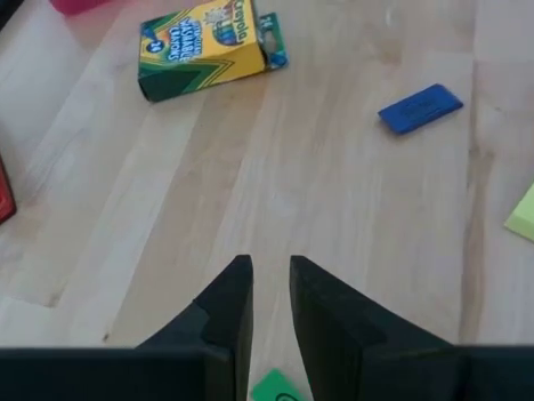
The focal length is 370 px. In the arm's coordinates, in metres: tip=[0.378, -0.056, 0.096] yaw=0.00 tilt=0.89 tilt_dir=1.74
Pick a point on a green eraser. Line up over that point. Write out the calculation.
Green eraser: at (282, 393)
Going straight down, the gripper lands at: (296, 337)
Error right in the picture ≈ -0.009 m
Error up in the picture ≈ -0.027 m
Picture right, in the arm's axes = (cos(yaw), sin(yaw)) = (cos(0.00), sin(0.00)) = (1.000, 0.000)
Picture up, in the arm's axes = (-sin(yaw), cos(yaw)) = (0.000, 1.000)
Move = error right * picture right + error up * picture up = -0.009 * (1.000, 0.000) + (-0.027) * (0.000, 1.000) = (-0.009, -0.027) m
Target = tip + move = (0.378, -0.056) + (-0.009, -0.027) = (0.369, -0.083) m
Distance to move = sqrt((-0.009)^2 + (-0.027)^2) = 0.028 m
Lined up before the move (within 0.02 m)? 0.028 >= 0.02, so no
